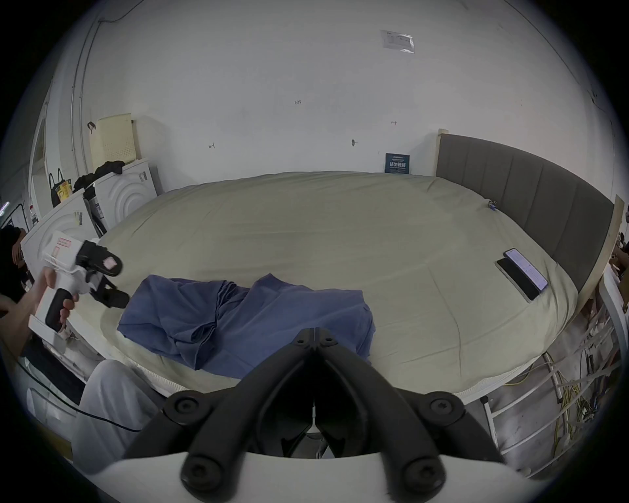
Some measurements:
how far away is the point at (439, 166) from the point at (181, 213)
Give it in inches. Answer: 57.4
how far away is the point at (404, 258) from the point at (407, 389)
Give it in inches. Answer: 10.0
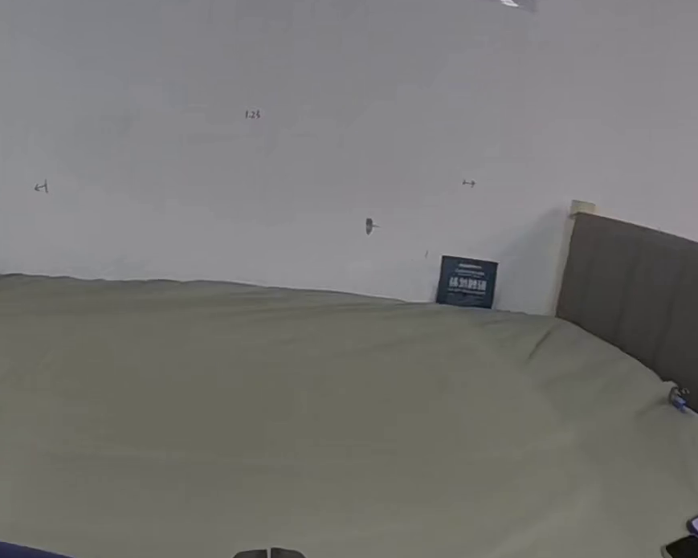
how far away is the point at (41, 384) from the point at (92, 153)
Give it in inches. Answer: 34.3
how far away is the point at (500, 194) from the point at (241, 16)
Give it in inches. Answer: 34.3
